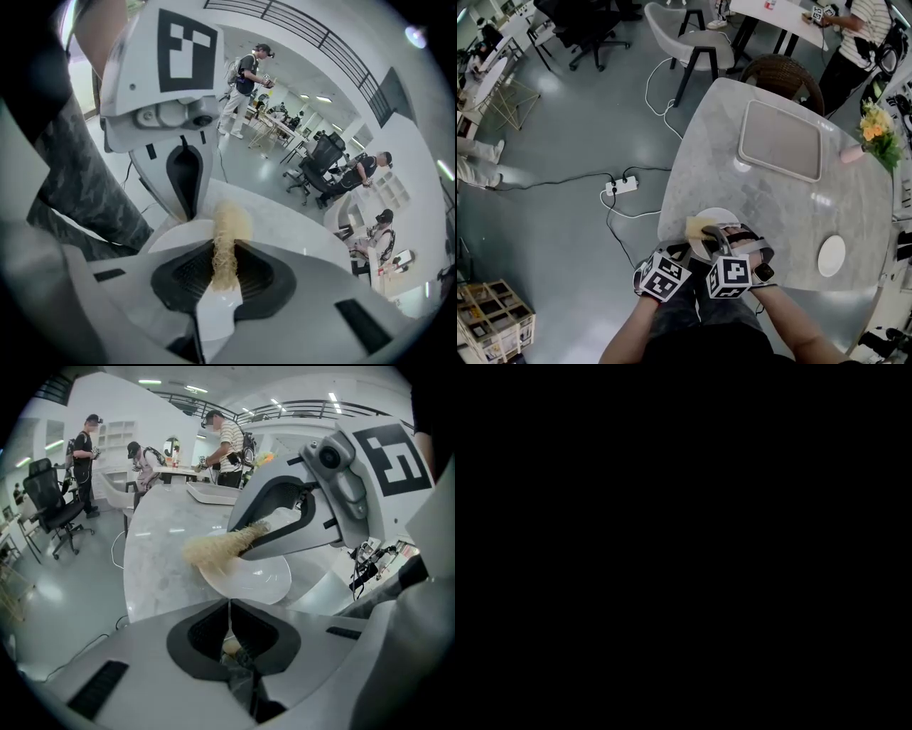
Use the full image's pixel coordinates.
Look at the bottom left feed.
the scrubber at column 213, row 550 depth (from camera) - 9.8 cm
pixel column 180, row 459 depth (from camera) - 237.7 cm
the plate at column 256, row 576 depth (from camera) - 15.2 cm
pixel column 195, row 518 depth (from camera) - 23.6 cm
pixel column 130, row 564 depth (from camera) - 10.9 cm
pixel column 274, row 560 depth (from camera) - 17.9 cm
